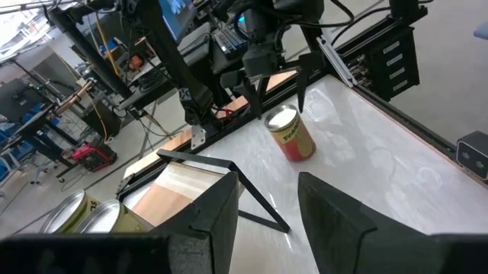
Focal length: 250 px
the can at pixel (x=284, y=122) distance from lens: 0.447m.
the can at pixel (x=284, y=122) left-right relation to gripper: Right.
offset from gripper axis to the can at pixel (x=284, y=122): Right: 0.057m, down: 0.068m.
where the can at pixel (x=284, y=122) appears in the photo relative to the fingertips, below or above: Above.
